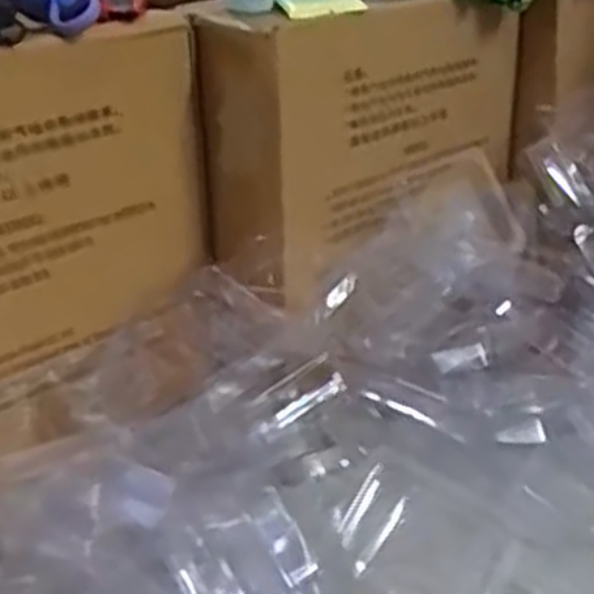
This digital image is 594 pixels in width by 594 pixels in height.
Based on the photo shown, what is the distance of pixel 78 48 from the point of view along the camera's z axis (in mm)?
594

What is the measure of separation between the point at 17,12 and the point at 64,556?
0.305m

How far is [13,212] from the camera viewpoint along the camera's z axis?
0.594 meters

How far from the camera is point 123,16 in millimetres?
616

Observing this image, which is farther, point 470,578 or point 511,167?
point 511,167

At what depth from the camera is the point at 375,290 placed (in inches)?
25.35

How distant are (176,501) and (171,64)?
27.6 centimetres

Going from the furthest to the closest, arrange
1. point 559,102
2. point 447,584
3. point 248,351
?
1. point 559,102
2. point 248,351
3. point 447,584

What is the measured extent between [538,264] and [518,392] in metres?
0.102

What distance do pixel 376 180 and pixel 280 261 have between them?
0.109 meters

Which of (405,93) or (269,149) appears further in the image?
(405,93)

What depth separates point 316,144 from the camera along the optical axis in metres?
0.671

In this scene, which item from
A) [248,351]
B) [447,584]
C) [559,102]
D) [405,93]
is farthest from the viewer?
[559,102]

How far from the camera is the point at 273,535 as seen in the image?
53.1 cm

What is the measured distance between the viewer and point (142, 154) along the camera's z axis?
0.649 m

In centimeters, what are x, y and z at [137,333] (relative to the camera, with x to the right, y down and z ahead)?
(-10.8, 2.4, 67.7)

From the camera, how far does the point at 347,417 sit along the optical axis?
0.655 meters

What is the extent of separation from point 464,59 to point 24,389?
1.331ft

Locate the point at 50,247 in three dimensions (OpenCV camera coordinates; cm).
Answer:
(-15.3, -3.1, 61.8)

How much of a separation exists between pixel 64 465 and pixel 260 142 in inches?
9.26

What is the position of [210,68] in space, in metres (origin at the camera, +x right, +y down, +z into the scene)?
(-0.057, -0.151, 0.645)

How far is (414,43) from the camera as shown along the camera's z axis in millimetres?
708

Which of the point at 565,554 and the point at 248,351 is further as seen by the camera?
the point at 248,351
